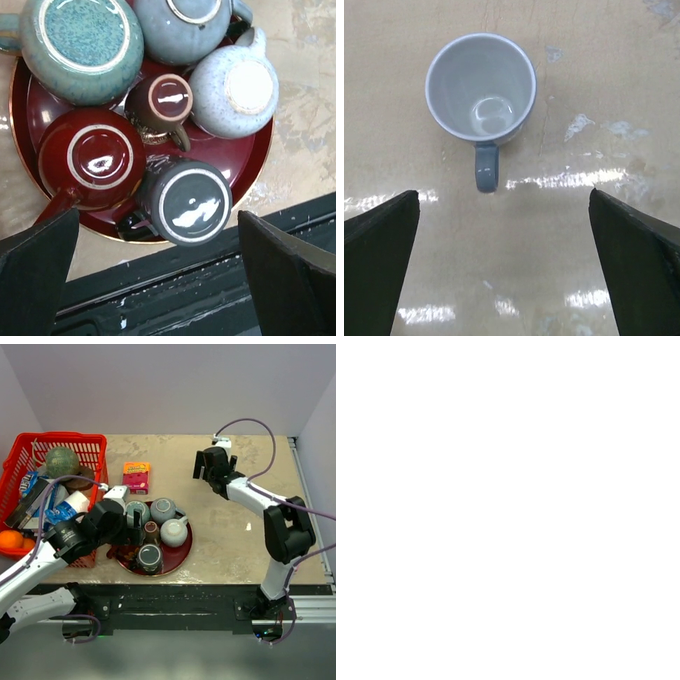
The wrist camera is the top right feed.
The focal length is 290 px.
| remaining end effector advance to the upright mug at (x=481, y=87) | 0.115m. |
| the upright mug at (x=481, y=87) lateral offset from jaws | 0.019m to the left. |
